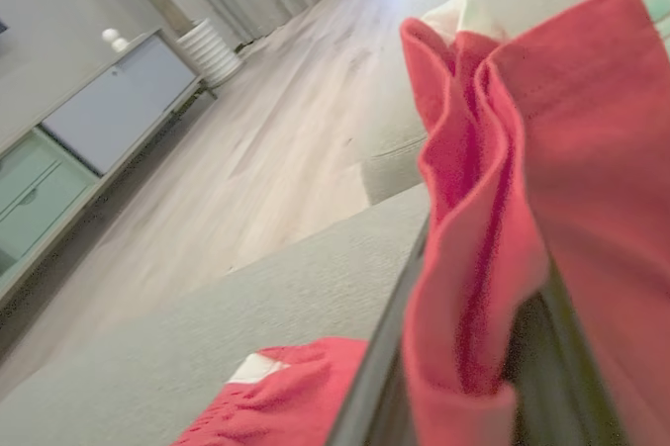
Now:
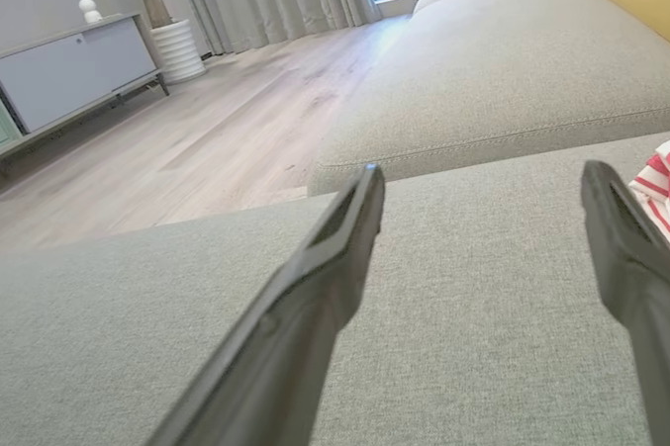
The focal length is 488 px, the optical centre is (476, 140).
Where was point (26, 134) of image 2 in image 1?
[102, 176]
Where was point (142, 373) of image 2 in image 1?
out of view
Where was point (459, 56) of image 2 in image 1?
out of view
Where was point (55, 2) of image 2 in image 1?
[81, 41]
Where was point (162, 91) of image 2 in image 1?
[210, 96]
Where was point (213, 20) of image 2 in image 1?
[232, 10]
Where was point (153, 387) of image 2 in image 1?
out of view
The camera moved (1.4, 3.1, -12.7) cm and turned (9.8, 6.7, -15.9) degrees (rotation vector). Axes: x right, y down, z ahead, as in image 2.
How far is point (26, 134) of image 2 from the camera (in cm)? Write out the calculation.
Match in image 1: (102, 176)
Lens distortion: too large to triangulate
Depth by eye ≈ 195.6 cm
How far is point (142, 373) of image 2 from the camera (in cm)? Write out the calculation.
Match in image 1: out of view, so can't triangulate
Depth by eye ≈ 26.9 cm
